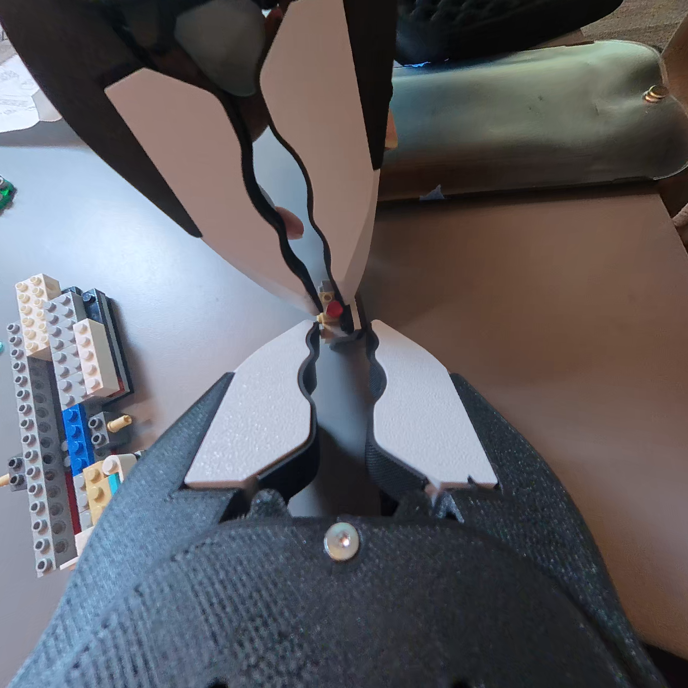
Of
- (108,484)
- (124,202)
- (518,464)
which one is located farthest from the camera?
(124,202)

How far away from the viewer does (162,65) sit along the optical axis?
7.9 cm

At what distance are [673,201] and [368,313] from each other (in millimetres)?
187

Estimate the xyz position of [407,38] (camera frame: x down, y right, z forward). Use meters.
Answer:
(-0.210, 0.043, 0.198)

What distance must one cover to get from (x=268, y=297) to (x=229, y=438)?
108mm

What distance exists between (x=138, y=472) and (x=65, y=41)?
103 mm

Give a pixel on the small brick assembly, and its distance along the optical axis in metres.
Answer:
(335, 324), 0.141 metres

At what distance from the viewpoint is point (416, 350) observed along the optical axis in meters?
0.106

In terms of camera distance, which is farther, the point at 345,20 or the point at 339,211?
the point at 339,211

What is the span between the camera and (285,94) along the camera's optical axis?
3.16 inches

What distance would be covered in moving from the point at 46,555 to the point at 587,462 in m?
0.239

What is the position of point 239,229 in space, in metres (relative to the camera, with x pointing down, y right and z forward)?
(-0.040, -0.036, 0.099)

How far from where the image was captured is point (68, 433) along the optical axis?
0.134 metres

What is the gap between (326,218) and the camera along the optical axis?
0.101 meters

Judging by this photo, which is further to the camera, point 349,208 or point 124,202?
point 124,202

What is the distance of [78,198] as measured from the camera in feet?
0.655

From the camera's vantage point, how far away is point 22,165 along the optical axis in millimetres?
213

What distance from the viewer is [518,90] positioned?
0.577 ft
